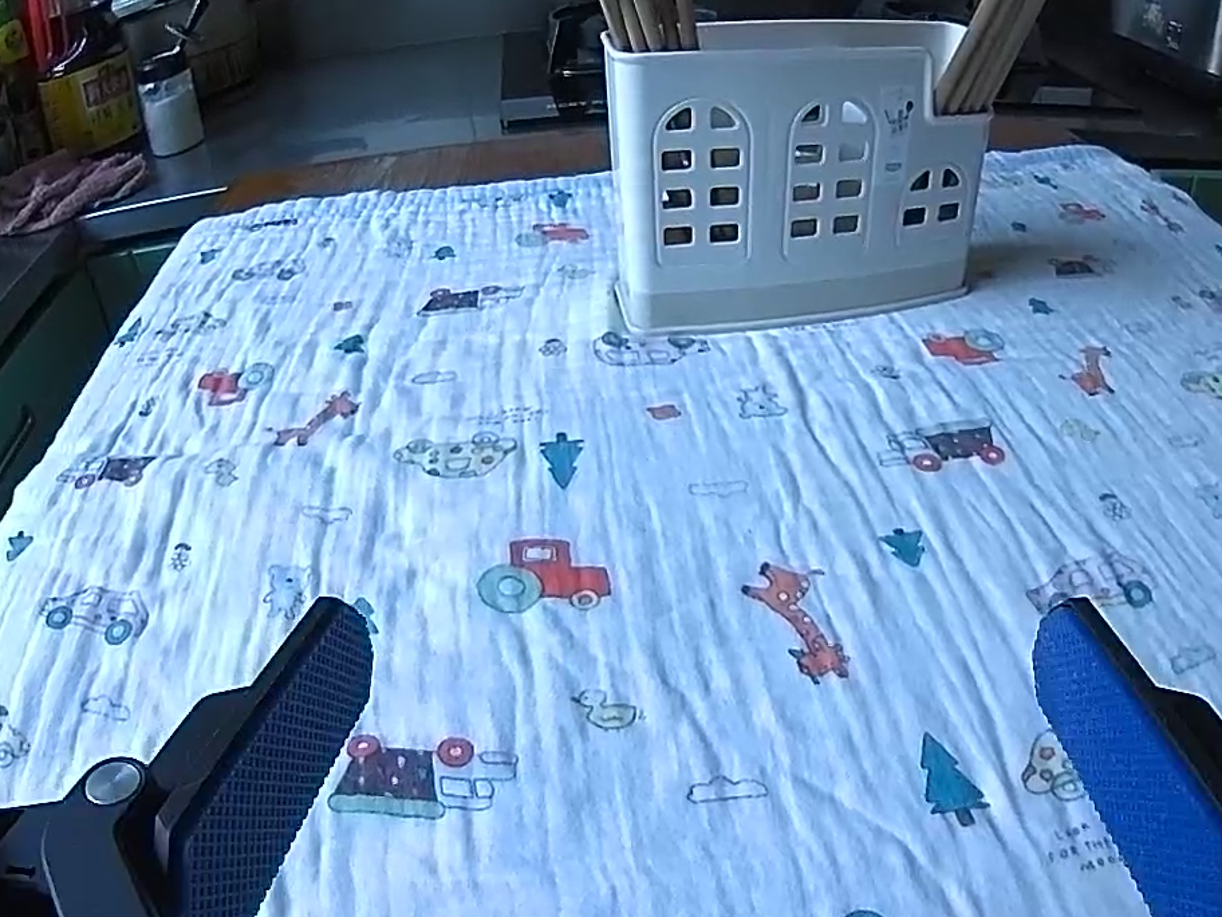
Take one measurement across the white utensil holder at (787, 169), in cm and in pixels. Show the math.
Real size ≈ 15.5 cm
Edges: (793, 22), (810, 320)
Size in the image = √((810 - 793)² + (320 - 22)²) = 298 px
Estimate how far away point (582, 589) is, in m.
0.276
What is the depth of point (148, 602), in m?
0.257
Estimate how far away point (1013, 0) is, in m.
0.318
